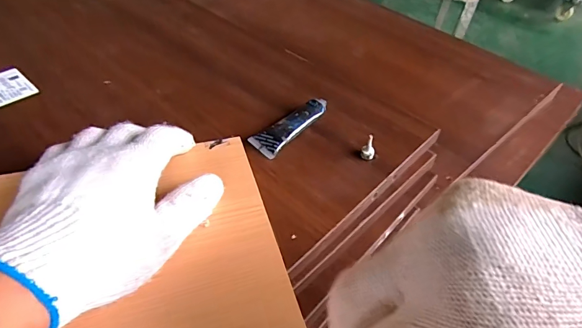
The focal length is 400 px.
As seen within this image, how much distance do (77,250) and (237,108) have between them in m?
0.237

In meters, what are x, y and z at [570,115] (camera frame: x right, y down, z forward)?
(0.569, -0.099, 0.806)

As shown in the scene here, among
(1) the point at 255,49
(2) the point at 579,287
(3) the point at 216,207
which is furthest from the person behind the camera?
(1) the point at 255,49

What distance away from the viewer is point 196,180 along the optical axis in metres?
0.277

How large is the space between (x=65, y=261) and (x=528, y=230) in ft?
0.675

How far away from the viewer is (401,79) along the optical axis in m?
0.814

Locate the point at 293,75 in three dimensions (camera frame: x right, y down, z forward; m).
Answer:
(0.003, -0.104, 0.464)

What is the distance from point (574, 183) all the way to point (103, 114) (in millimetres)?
2258

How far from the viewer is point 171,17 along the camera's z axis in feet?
1.791

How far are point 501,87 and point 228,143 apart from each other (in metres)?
0.674

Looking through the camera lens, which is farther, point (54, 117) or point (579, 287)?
point (54, 117)

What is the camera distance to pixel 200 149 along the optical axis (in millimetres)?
335

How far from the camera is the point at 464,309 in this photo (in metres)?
0.115

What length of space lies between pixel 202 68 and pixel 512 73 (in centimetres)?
69.8

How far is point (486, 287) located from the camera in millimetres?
114

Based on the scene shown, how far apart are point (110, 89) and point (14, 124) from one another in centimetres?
9.4

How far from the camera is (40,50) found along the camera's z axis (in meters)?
0.462

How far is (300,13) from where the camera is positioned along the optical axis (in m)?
1.017

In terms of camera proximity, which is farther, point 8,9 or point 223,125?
point 8,9

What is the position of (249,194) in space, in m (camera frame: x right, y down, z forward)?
(-0.032, 0.024, 0.304)

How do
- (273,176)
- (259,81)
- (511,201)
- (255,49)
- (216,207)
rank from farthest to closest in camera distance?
(255,49), (259,81), (273,176), (216,207), (511,201)

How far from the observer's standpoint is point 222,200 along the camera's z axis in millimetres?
297

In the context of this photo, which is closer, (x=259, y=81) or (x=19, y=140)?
(x=19, y=140)
